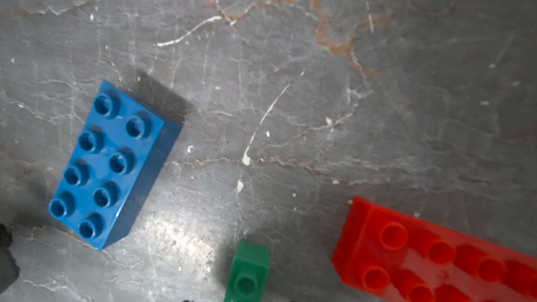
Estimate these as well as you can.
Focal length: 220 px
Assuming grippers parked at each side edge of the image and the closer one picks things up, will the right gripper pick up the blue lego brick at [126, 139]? No.
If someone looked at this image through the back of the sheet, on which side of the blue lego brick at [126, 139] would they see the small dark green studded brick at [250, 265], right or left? Left.
